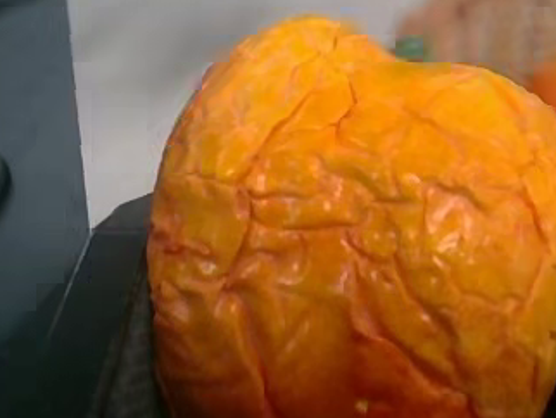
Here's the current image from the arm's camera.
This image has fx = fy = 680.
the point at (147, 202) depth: 8.0 centimetres.
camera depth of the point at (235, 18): 44.0 centimetres.
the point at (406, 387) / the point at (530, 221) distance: 1.9 centimetres.
